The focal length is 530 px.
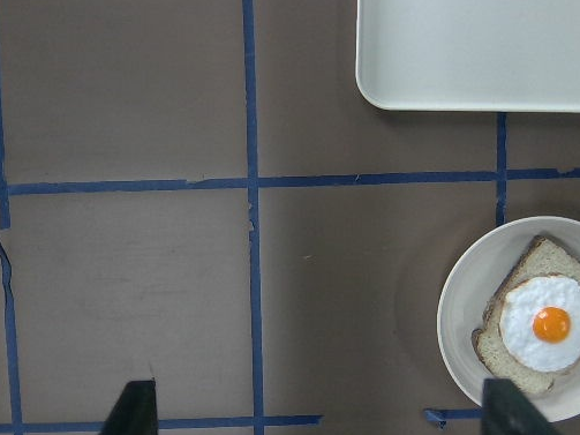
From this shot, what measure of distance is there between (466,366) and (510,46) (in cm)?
30.9

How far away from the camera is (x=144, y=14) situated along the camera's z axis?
0.49m

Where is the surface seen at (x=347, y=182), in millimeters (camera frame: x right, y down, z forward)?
(55, -33, 517)

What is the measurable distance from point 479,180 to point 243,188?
0.746 ft

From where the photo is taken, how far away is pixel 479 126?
1.695 ft

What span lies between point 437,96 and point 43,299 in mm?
428

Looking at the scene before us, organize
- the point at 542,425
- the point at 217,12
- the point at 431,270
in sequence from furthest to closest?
the point at 431,270 > the point at 217,12 > the point at 542,425

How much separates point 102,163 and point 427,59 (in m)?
0.33

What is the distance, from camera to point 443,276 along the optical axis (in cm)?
53.0

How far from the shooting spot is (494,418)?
0.14 meters

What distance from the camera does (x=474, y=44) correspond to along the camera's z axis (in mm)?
506

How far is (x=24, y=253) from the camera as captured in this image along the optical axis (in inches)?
20.13

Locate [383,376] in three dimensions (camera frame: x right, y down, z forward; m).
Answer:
(0.092, 0.158, 0.538)

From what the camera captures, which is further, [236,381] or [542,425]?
[236,381]

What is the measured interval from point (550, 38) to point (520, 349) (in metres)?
0.29

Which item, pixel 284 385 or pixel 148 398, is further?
pixel 284 385

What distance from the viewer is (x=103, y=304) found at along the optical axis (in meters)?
0.52

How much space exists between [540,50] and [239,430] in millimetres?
471

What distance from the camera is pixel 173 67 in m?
0.50

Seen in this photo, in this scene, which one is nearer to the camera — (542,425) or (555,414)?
(542,425)

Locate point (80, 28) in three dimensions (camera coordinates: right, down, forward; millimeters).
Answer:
(-197, -178, 491)

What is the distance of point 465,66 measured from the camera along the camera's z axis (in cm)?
50.8

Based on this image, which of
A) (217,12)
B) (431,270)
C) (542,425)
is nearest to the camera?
(542,425)
